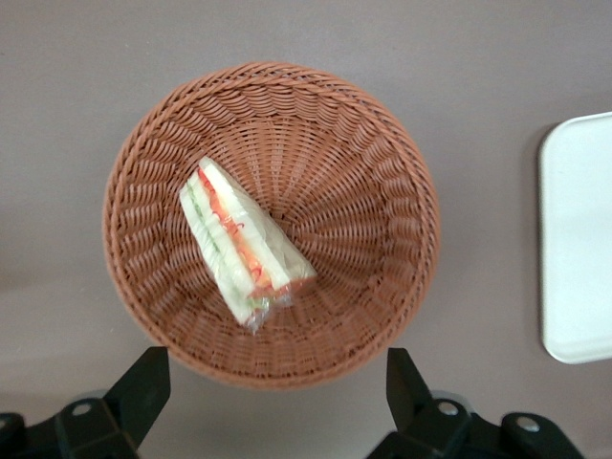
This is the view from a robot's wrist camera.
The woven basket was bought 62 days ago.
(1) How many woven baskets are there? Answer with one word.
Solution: One
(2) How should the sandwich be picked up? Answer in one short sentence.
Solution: Grip it gently by its sides so the soft bread isn't squashed.
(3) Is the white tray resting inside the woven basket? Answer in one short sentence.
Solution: No, the white tray is on the surface to the right of the basket.
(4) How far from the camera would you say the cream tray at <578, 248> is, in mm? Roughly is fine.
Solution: 388mm
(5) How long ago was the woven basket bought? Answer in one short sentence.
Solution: The woven basket was bought 62 days ago.
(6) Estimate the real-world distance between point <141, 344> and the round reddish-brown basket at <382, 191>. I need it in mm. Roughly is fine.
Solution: 302mm
